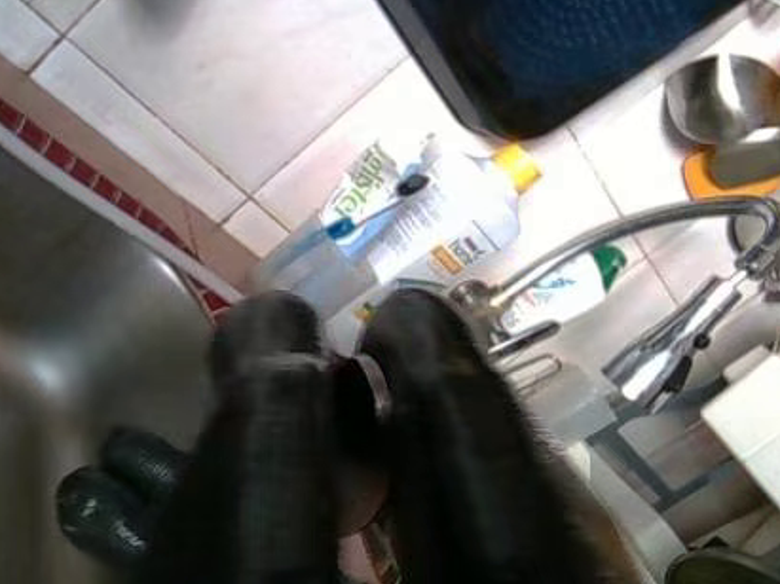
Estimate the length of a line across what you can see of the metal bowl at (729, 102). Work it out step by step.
Actual size ≈ 7.3 cm
Edge pixels: (714, 56), (741, 137)
Apparent size = √((741 − 714)² + (137 − 56)²) = 85 px
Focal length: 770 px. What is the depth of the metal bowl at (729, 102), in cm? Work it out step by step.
Depth = focal length × actual size ÷ apparent size = 770 × 7.3 ÷ 85 = 66.1 cm
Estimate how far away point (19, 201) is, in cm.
45.8
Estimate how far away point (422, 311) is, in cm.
9.7
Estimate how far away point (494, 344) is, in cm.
69.9
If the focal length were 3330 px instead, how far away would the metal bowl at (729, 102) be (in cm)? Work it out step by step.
Depth = focal length × actual size ÷ apparent size = 3330 × 7.3 ÷ 85 = 286.0 cm
